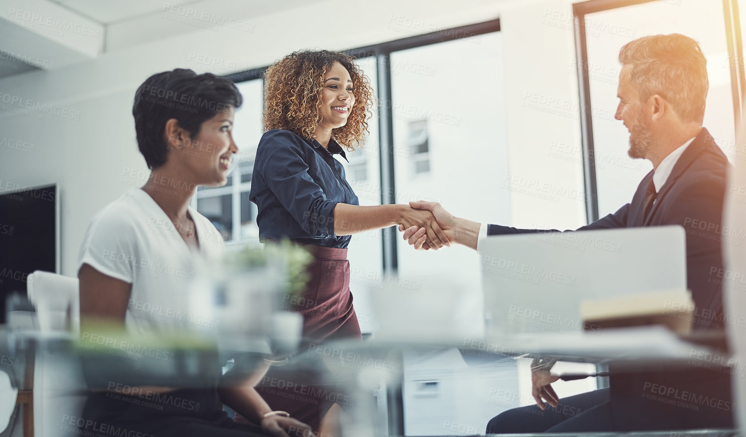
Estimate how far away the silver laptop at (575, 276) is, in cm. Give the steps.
Opposite edges: (483, 286), (685, 275)
Physical span ≈ 31.9 cm
Apparent span = √((685 - 483)² + (286 - 275)²) = 202 px
Focal length ≈ 590 px
Depth = focal length · physical span / apparent span = 590 · 31.9 / 202 = 93.2 cm
